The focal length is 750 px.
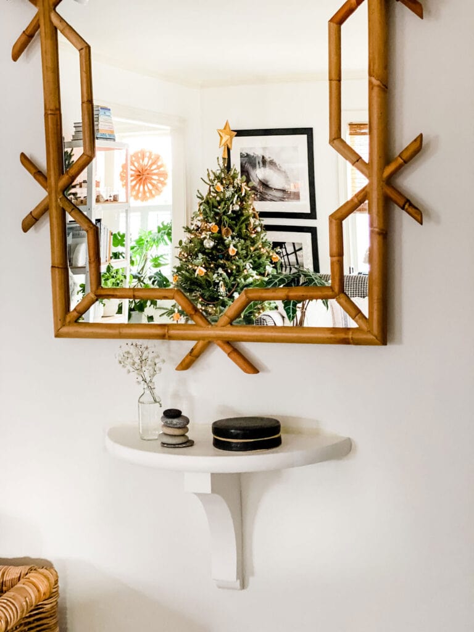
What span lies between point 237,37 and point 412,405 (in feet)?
2.76

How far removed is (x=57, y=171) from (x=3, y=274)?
31 cm

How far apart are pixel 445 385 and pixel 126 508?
804 millimetres

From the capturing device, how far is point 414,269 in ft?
4.88

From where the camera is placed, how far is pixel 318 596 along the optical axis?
162 centimetres

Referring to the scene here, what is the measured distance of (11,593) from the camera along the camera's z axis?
157cm

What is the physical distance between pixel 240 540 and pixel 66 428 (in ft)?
1.64

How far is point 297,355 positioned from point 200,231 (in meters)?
0.34

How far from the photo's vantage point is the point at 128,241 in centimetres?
167

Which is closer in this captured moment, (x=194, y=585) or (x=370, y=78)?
(x=370, y=78)

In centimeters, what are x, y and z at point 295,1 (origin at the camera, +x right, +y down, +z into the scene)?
(12, -63, 150)

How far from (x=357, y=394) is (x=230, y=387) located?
285 mm

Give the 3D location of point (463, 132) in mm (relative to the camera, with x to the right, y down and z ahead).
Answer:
(432, -351, 1430)

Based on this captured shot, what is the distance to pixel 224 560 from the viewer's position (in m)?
1.63

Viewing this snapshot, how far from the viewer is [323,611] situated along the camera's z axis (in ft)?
5.32

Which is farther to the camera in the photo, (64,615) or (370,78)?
(64,615)

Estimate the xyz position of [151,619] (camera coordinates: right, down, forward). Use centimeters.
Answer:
(-20, 71, 176)

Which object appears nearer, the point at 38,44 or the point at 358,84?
the point at 358,84

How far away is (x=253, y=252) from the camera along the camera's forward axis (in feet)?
5.10

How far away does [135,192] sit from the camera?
1654 millimetres

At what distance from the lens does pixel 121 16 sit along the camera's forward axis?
1.63 metres
